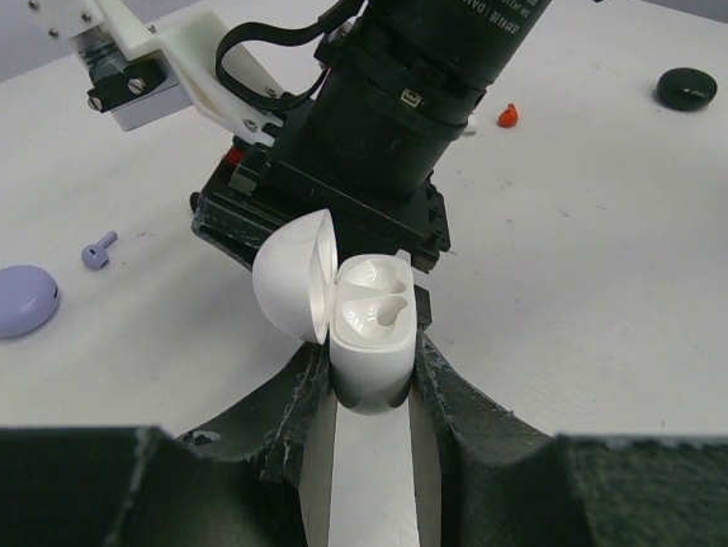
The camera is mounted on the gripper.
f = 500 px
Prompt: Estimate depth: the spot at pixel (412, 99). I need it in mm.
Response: 177

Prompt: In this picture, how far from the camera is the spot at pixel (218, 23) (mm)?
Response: 205

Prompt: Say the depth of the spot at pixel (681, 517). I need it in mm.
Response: 30

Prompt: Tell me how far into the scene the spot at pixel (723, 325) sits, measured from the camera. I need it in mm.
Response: 300

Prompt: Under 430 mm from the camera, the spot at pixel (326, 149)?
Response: Yes.

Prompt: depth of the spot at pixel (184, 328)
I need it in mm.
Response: 307

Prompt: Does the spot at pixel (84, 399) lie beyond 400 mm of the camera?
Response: No.

